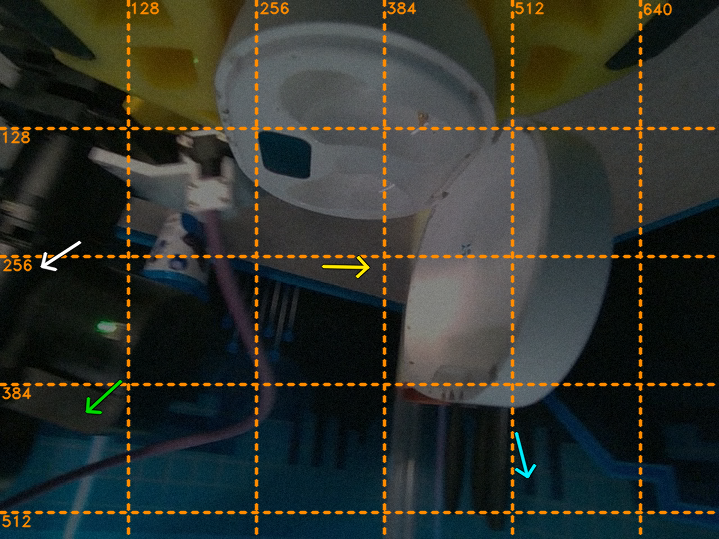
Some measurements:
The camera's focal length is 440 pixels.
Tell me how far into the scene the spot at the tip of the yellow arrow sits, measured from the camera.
68.3 centimeters
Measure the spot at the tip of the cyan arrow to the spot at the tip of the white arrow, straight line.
60.2 centimeters
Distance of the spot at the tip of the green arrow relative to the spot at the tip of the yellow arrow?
52.4 centimeters
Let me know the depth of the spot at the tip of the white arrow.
20.6 centimeters
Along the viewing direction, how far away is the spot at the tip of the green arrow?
17.7 centimeters
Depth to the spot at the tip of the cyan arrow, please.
58.3 centimeters
